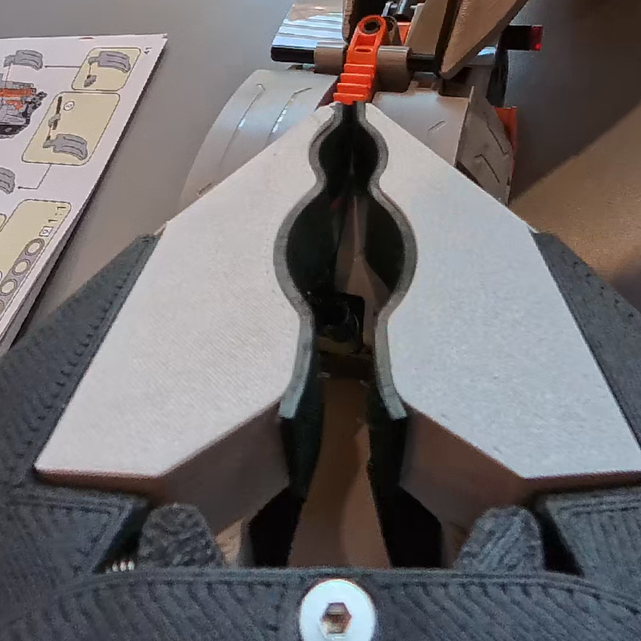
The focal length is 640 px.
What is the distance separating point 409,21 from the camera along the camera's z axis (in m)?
0.17

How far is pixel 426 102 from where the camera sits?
148mm

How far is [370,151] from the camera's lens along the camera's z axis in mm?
116

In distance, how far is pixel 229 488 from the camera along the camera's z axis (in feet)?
0.25

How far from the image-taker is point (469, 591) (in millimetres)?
58

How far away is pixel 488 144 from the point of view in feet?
0.51

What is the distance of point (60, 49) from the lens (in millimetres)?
281

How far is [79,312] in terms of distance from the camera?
0.09m
